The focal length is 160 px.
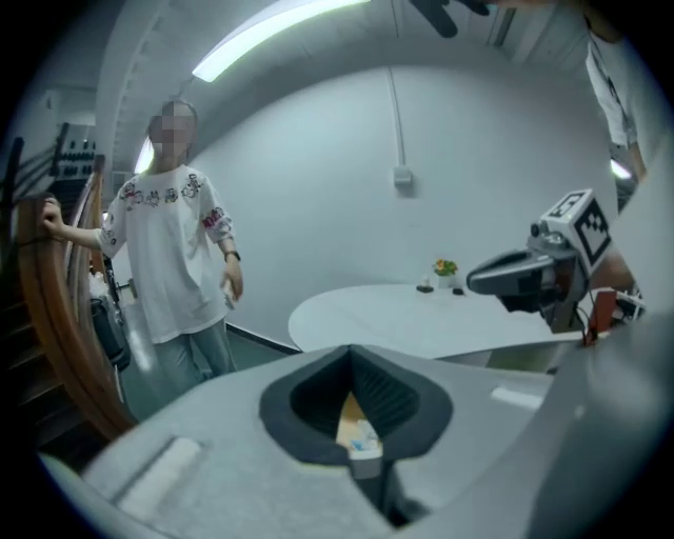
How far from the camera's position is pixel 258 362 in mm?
1153

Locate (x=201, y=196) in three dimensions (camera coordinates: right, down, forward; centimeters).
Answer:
(-55.0, -28.2, 47.3)

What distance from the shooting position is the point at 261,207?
41.45 inches

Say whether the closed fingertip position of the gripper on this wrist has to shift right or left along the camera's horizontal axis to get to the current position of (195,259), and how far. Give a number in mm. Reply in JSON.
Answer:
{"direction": "left", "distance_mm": 571}

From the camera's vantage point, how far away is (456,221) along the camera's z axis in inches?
26.84

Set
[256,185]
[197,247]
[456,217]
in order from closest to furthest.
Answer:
[197,247] → [456,217] → [256,185]

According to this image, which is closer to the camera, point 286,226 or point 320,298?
point 320,298

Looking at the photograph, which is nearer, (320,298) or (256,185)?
(320,298)

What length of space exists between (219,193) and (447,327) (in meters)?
1.881

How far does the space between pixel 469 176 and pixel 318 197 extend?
32.80 inches

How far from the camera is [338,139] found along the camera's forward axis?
0.778 meters

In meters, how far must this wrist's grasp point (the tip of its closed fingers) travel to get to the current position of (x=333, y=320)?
0.419

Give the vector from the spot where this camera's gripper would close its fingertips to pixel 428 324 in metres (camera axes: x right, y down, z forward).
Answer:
(0.261, 0.124, 0.334)

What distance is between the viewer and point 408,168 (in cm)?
68.1

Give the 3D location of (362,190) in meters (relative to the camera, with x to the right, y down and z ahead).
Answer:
(0.114, -0.422, 0.804)

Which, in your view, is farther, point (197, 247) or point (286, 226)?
point (286, 226)

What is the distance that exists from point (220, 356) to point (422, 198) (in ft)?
4.075

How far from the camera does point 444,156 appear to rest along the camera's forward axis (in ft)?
2.051

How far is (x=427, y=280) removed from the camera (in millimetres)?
690

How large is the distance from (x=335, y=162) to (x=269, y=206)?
1.808 ft

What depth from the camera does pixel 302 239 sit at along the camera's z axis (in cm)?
98.9

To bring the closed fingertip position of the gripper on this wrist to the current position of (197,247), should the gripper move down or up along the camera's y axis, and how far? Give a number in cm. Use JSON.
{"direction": "up", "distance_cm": 13.3}

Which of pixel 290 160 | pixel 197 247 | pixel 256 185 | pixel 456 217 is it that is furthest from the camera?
pixel 256 185

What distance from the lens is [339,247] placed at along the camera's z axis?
0.918 metres

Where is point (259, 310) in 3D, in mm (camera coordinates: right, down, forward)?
(-721, 371, 1281)

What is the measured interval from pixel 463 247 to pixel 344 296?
2.140 feet

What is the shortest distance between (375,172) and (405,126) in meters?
0.315
